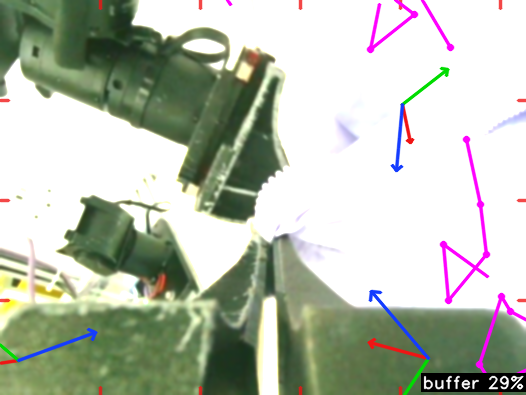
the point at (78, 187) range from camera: 0.759 m
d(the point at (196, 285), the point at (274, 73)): 0.335 m
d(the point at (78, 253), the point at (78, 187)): 0.347 m
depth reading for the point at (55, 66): 0.211 m
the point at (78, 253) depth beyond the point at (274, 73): 0.259 m
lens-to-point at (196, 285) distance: 0.469 m
